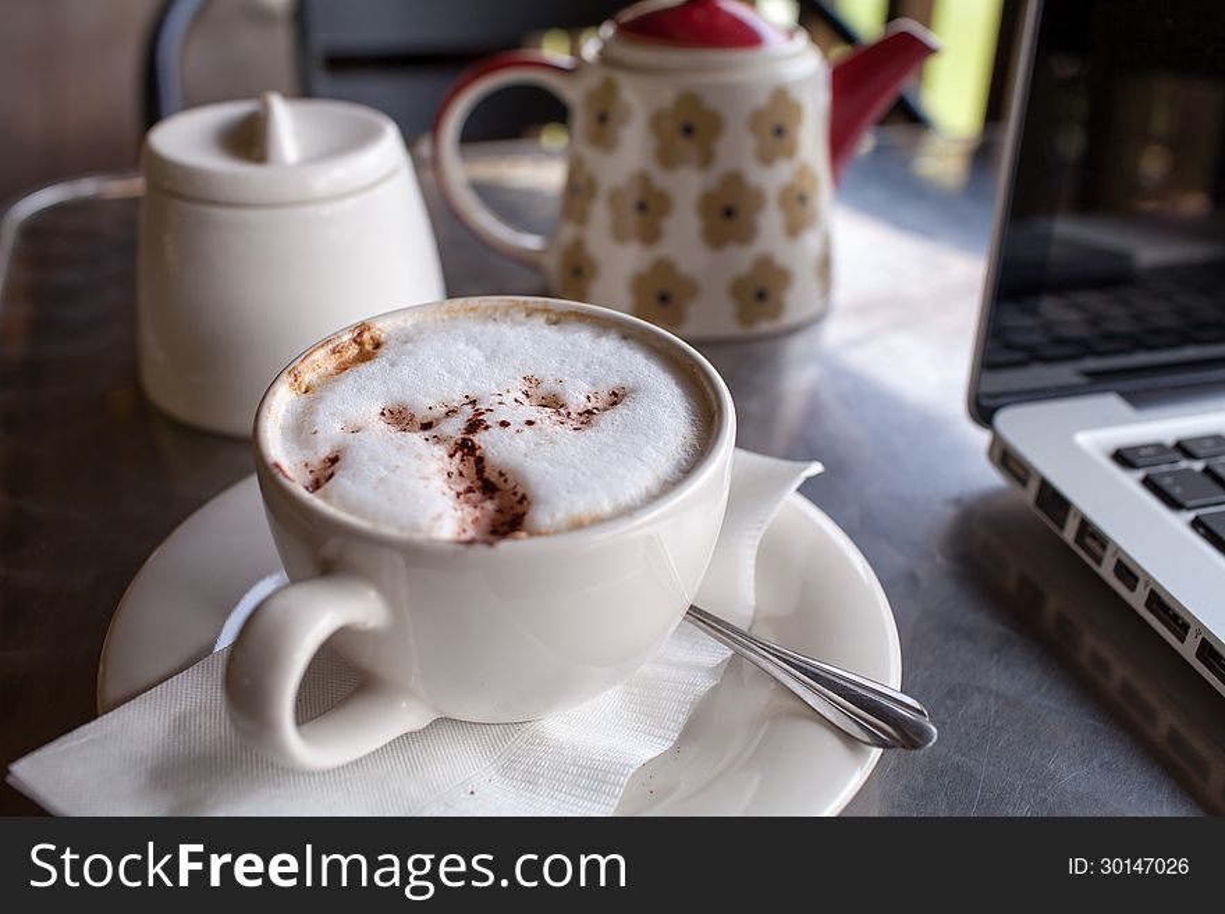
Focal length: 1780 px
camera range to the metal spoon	36.4 cm
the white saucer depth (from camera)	36.4 cm
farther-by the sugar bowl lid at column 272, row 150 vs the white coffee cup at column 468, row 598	12.8 cm
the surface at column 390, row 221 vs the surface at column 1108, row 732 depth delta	8.6 cm
